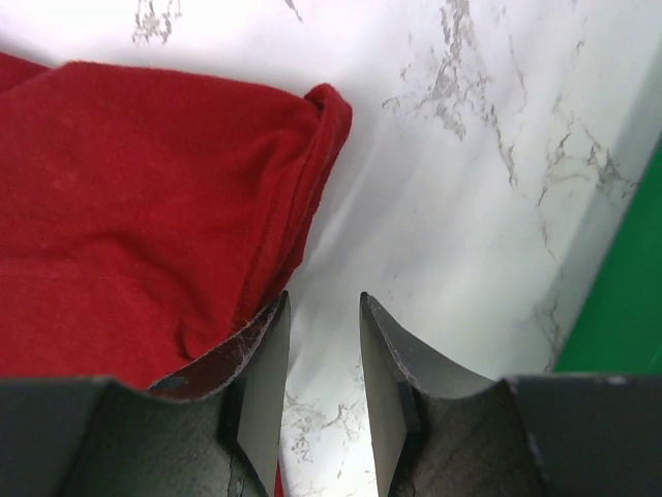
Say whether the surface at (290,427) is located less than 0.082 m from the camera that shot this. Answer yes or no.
No

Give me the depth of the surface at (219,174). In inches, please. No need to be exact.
5 in from the camera.

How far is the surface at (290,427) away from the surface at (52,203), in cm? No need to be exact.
Around 13 cm, point to point.

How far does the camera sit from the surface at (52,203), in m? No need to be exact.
Maybe 0.14 m.

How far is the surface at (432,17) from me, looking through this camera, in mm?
Approximately 140 mm.

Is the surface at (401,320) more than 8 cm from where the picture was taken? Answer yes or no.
Yes

